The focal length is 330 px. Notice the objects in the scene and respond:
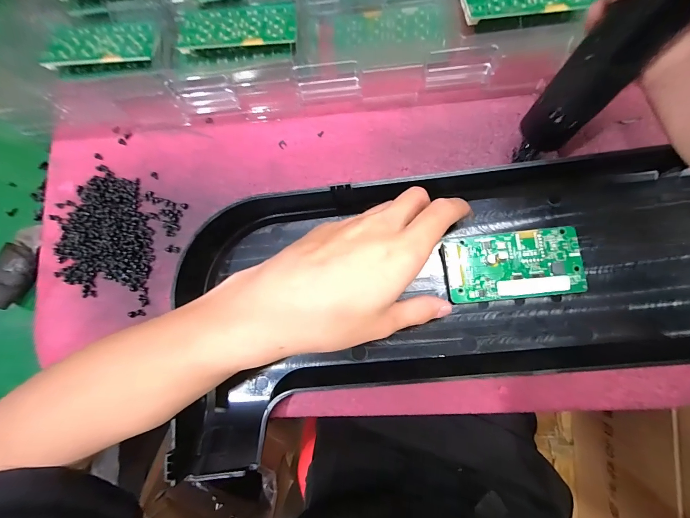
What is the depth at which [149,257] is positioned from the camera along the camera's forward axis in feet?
0.911

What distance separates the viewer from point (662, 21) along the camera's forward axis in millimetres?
157

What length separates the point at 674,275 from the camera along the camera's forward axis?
23.7 cm

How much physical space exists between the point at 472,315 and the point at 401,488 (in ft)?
0.728

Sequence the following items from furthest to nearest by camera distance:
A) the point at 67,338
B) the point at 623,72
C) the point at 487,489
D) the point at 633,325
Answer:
the point at 487,489 > the point at 67,338 > the point at 633,325 > the point at 623,72

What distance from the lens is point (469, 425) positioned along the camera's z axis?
38.7 centimetres

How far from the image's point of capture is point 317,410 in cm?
24.8

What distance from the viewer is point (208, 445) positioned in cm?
23.7

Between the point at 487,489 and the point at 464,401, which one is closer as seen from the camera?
the point at 464,401

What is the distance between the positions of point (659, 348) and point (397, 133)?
24.8 cm

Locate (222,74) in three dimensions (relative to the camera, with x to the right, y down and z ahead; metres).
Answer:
(-0.099, -0.150, 0.269)

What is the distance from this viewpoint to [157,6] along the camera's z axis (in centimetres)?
28.5

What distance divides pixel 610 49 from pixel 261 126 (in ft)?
0.788

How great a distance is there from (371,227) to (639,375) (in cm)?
21.8

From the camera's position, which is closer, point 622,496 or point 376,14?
point 376,14

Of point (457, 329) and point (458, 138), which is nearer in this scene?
point (457, 329)

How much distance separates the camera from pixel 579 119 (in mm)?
203

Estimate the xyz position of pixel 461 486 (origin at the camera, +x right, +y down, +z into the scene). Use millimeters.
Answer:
(126, 246, 359)

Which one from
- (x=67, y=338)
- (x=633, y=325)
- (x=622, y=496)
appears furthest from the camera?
(x=622, y=496)

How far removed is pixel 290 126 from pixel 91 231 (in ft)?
0.625

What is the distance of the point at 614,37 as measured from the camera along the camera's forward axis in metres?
0.168

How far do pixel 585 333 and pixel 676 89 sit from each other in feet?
0.508

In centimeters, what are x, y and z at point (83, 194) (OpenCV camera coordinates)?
(-22.7, -5.6, 28.7)
